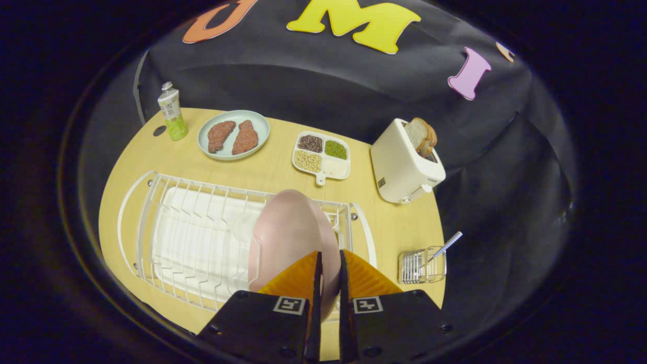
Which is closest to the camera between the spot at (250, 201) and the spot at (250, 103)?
the spot at (250, 201)
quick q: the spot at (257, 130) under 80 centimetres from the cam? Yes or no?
yes
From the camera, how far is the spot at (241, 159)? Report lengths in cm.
39.2 centimetres
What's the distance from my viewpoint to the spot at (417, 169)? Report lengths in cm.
33.1 centimetres
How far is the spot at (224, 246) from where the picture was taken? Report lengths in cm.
25.7 centimetres
